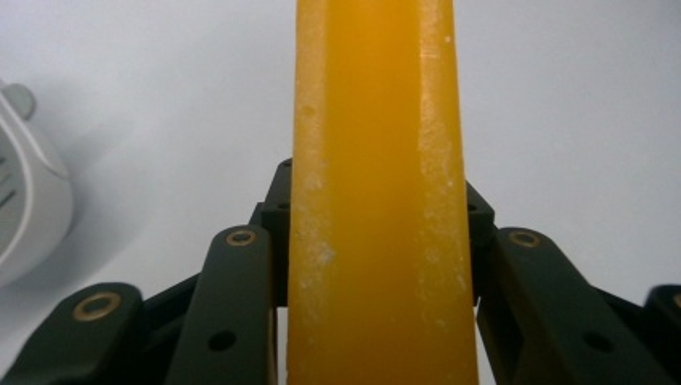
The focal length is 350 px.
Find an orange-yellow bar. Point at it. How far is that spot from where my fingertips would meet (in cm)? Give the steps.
Where the fingertips would meet: at (356, 177), depth ≈ 10.8 cm
Orange-yellow bar: at (381, 308), depth ≈ 6.9 cm
Ahead = object depth − fingertip depth = 6.9 − 10.8 = -3.9 cm
Right of the fingertips ≈ 0.3 cm
Down from the fingertips ≈ 2.8 cm
Distance = √(ahead² + right² + down²) = √((-3.9)² + 0.3² + 2.8²) = 4.8 cm
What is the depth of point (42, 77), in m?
0.212
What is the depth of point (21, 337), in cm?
17.8
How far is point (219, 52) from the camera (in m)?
0.226
